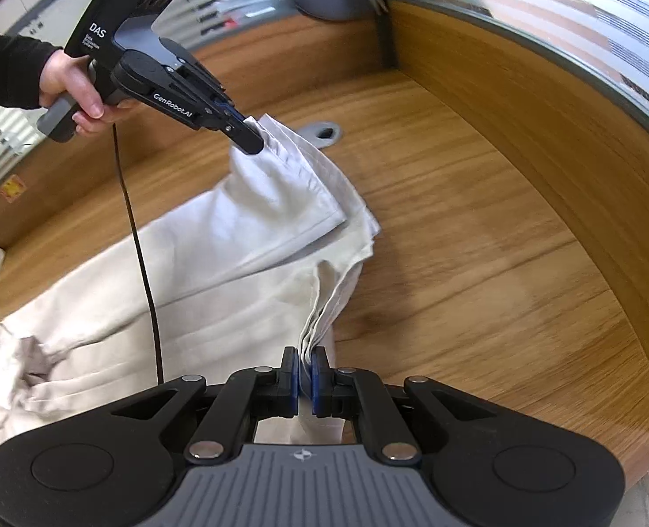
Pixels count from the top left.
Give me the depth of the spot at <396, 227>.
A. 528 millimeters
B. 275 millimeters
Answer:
B
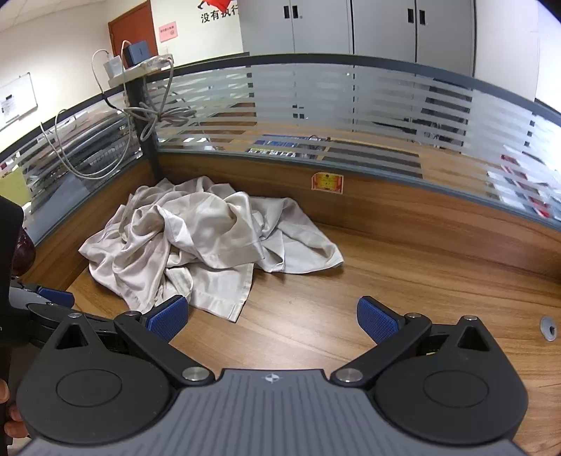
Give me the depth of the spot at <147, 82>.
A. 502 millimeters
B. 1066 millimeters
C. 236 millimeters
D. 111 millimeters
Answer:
A
